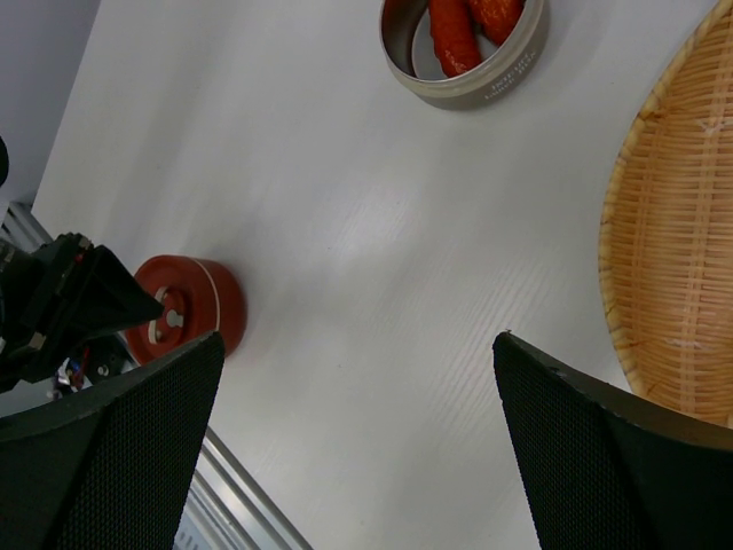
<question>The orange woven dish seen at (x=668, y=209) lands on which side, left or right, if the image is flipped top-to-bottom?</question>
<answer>right</answer>
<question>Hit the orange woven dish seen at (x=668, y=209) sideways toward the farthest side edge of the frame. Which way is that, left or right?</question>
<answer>left</answer>
